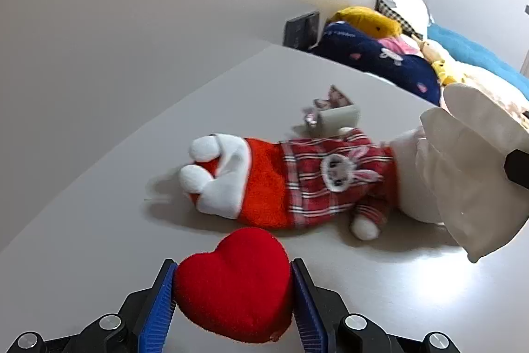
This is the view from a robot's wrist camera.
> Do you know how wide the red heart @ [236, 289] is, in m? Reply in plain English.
A gripper closing on the red heart @ [236, 289] needs an opening of about 0.045 m.
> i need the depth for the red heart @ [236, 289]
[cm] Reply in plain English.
Relative to the camera, the red heart @ [236, 289] sits at a depth of 10.1 cm.
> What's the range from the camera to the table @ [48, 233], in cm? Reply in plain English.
The depth of the table @ [48, 233] is 20.9 cm.
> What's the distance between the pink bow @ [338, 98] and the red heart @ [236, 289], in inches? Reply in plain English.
The segment joining the pink bow @ [338, 98] and the red heart @ [236, 289] has a length of 10.8 in.
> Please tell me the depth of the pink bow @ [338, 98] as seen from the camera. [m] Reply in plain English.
The depth of the pink bow @ [338, 98] is 0.295 m.
